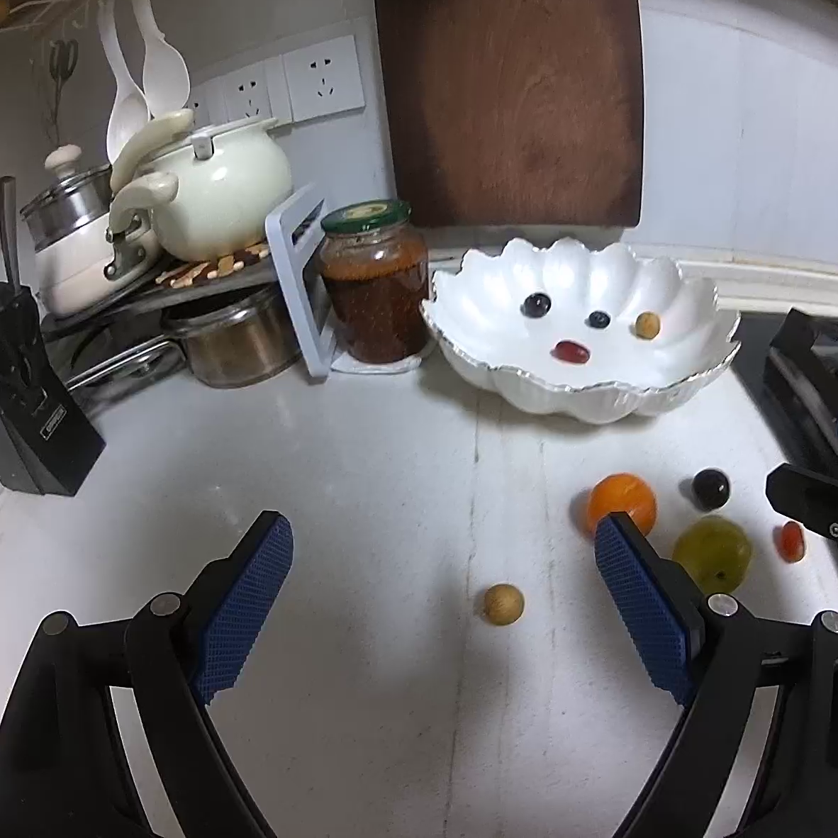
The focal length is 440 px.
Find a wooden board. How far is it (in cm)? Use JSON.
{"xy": [509, 30], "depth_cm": 31.4}
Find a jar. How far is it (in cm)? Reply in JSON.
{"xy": [375, 257], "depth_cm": 35.9}
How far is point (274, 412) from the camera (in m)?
0.391
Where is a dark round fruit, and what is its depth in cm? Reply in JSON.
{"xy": [710, 484], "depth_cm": 24.6}
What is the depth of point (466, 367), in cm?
31.5
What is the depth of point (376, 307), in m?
0.384
